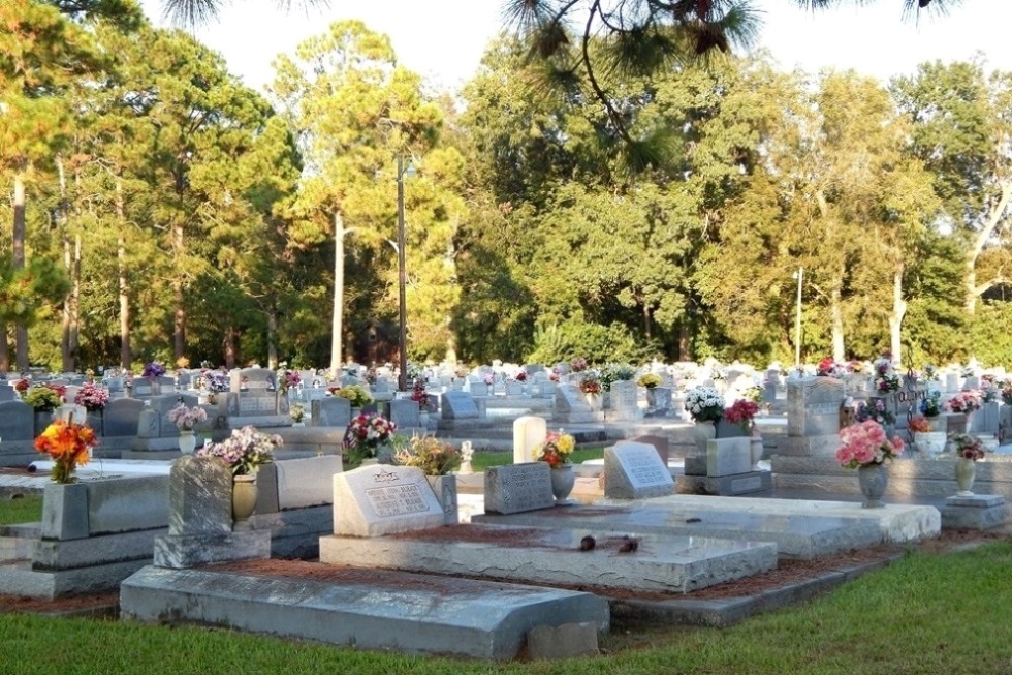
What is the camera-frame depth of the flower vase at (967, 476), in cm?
1232.8
